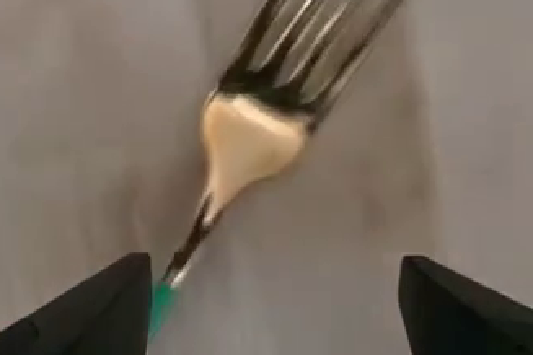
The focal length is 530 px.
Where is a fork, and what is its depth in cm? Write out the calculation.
Location: (286, 75)
Opposite edges: (226, 69), (315, 130)
Apparent span = √((315 − 226)² + (130 − 69)²) = 108 px
True span ≈ 2.5 cm
Distance = focal length × true span ÷ apparent span = 530 × 2.5 ÷ 108 = 12.3 cm
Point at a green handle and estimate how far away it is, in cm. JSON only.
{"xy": [163, 295], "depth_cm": 13.1}
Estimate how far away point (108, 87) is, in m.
0.121
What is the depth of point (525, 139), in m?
0.131
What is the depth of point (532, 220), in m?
0.135
